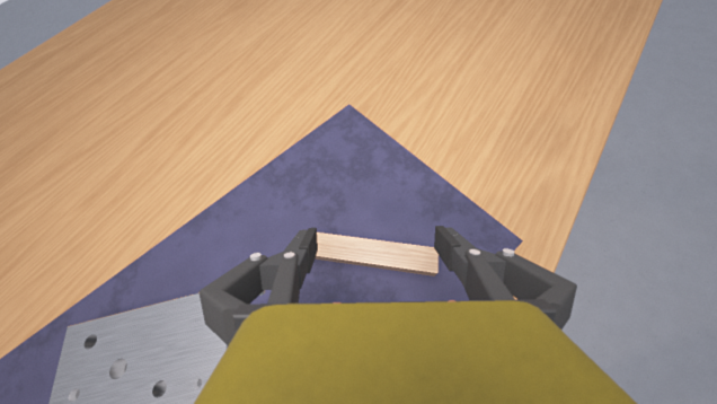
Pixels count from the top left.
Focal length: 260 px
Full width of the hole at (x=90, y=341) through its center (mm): 10mm
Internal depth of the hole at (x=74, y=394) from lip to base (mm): 5mm
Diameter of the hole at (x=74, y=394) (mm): 8mm
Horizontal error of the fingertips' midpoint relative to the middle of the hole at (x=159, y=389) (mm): 185mm
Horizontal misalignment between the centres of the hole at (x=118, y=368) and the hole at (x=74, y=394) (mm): 33mm
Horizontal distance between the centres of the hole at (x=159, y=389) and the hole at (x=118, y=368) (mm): 40mm
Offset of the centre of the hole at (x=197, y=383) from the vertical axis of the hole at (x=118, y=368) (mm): 67mm
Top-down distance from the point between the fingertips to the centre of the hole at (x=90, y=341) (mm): 239mm
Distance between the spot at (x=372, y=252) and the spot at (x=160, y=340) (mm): 179mm
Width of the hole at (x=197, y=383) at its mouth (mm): 6mm
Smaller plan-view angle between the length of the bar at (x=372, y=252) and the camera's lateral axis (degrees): 9 degrees
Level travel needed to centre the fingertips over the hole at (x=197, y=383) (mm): 158mm
